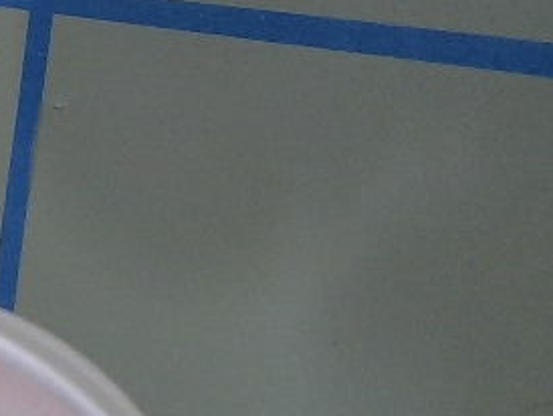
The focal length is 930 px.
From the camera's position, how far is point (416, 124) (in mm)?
301

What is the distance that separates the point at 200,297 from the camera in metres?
0.326

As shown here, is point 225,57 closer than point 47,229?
Yes

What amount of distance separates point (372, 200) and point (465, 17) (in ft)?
0.210

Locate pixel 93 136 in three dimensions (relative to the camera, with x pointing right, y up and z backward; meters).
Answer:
(-0.065, 0.025, -0.330)

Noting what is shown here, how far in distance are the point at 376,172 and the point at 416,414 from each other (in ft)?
0.255

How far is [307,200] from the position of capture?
313 mm

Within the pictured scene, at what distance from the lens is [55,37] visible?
329 millimetres

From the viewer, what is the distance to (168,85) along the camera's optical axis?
1.051 ft

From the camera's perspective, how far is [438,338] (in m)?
0.308

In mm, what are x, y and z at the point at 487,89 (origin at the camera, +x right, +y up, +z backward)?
(64, 36, -295)

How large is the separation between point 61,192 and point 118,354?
6.2 cm

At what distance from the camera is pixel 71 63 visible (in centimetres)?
32.9

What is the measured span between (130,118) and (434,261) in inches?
4.44

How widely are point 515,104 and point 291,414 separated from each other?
0.124 m

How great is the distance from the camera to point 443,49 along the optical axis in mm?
297

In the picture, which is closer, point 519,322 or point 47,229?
point 519,322

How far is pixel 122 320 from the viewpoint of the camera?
335 millimetres

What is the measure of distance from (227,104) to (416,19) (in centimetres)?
6.7

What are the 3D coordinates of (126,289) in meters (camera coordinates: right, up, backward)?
(-0.054, -0.029, -0.333)
